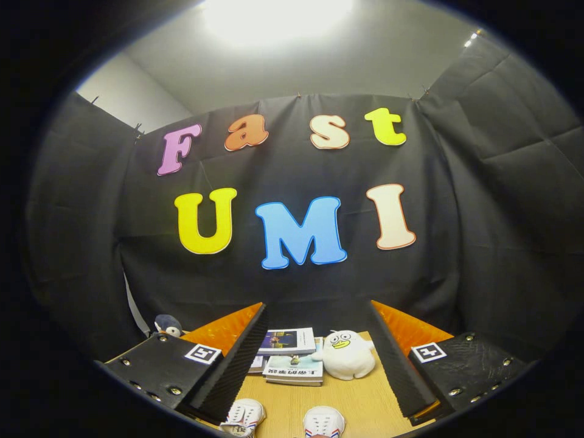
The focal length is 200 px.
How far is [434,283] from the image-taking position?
705mm

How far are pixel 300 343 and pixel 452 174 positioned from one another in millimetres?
1094

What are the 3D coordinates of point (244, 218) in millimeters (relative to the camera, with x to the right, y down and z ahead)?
(-218, -3, 894)

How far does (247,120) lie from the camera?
100.1 centimetres

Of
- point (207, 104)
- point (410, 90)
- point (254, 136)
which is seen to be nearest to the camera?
point (254, 136)

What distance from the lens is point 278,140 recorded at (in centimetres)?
94.1

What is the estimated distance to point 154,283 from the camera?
2.935ft

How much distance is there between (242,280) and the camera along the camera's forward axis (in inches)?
33.46

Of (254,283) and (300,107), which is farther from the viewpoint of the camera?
(300,107)

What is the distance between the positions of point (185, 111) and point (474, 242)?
2.661 m

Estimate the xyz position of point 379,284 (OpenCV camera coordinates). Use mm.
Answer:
(380, 331, 773)

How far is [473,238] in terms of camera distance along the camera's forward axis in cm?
60.4

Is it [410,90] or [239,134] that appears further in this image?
[410,90]

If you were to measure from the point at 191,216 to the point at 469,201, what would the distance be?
134.2 cm

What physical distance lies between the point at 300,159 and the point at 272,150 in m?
0.149

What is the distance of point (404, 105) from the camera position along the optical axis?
91.4 cm

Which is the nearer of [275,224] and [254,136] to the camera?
[275,224]

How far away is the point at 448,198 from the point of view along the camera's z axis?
74.7 centimetres

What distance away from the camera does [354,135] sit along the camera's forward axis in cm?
90.7

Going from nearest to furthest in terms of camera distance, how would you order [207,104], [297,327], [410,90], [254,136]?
1. [297,327]
2. [254,136]
3. [410,90]
4. [207,104]

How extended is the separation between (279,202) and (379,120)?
0.762 meters

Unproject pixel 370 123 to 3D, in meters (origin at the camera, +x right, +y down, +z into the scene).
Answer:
(0.407, -0.604, 0.912)

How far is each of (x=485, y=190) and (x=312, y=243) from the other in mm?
856
